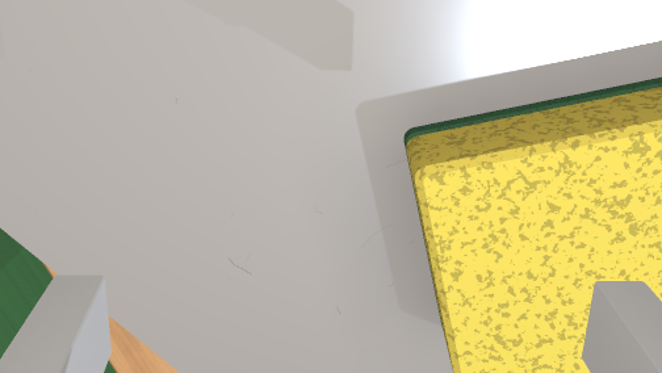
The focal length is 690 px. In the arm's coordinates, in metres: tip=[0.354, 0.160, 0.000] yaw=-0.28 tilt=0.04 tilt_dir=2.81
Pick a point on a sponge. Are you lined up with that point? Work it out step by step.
Sponge: pixel (564, 221)
Going straight down, the gripper lands at: (339, 124)
Offset right in the image: about 0.059 m
Offset up in the image: about -0.014 m
Image right, in the arm's axes = (cos(yaw), sin(yaw)) = (cos(-0.28), sin(-0.28)) = (0.961, -0.276)
Image up, in the arm's axes = (-sin(yaw), cos(yaw)) = (0.276, 0.961)
Move = offset right * image right + offset up * image up = 0.059 * (0.961, -0.276) + (-0.014) * (0.276, 0.961) = (0.053, -0.030) m
New position = tip + move = (0.354, 0.160) + (0.053, -0.030) = (0.407, 0.130) m
Distance to move = sqrt(0.053^2 + (-0.030)^2) = 0.061 m
Lined up (within 0.02 m)? 0.061 >= 0.02, so no
